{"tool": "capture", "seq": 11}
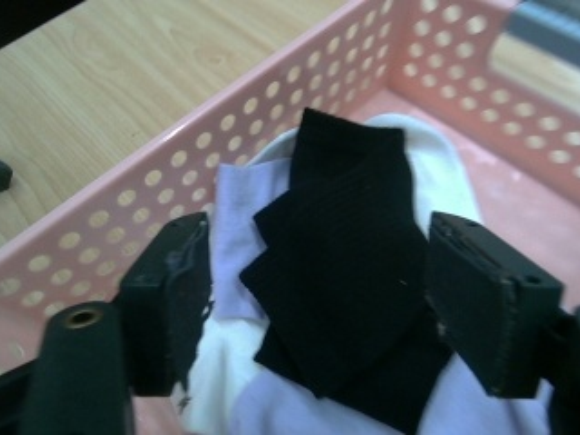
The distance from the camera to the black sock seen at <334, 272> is 18.0 cm.
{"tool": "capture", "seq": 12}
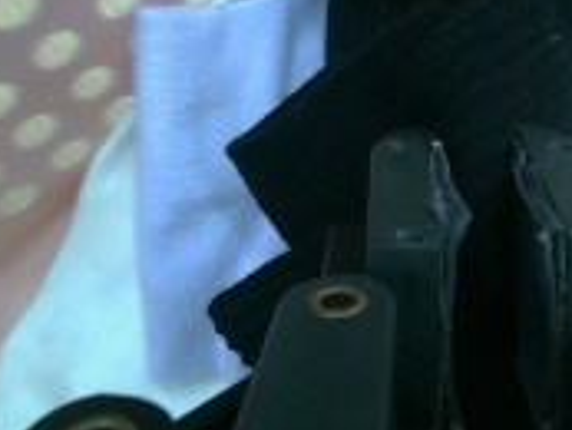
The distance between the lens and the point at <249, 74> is 16.1 cm.
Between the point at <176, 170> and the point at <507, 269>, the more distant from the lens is the point at <176, 170>.
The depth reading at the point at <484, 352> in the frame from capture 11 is 7.6 cm.
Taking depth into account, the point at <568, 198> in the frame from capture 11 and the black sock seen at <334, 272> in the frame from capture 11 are 15.7 cm apart.
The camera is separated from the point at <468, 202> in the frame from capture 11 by 23.1 cm.
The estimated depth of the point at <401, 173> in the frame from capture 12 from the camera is 9.2 cm.
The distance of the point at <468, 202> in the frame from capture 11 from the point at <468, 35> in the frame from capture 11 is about 9.4 cm.
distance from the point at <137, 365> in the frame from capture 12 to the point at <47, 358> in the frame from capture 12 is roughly 2.1 cm
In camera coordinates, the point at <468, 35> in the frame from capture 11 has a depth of 22.0 cm.
